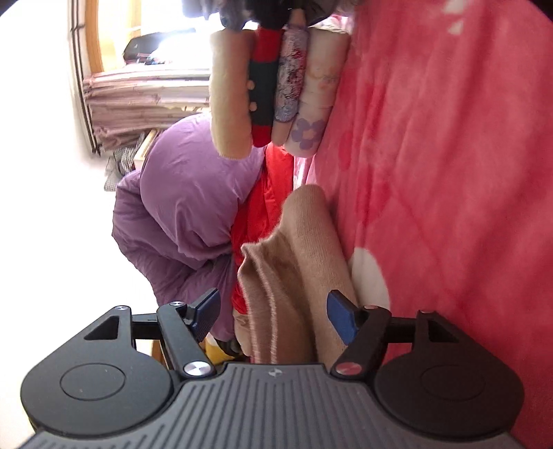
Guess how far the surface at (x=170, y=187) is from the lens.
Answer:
0.62 meters
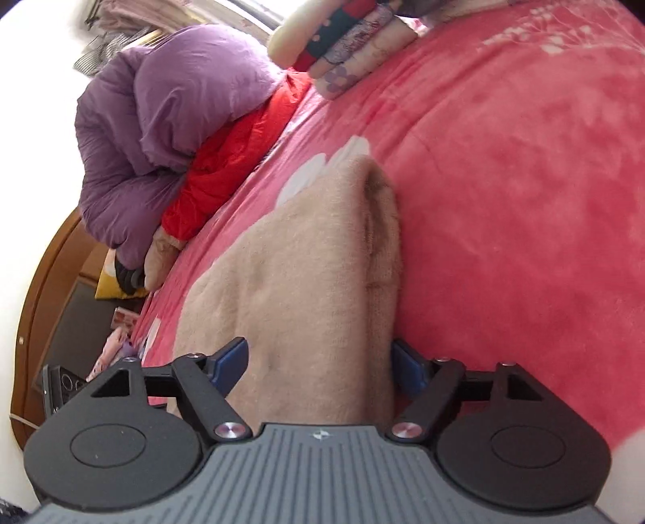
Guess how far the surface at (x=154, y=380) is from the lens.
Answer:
0.08 meters
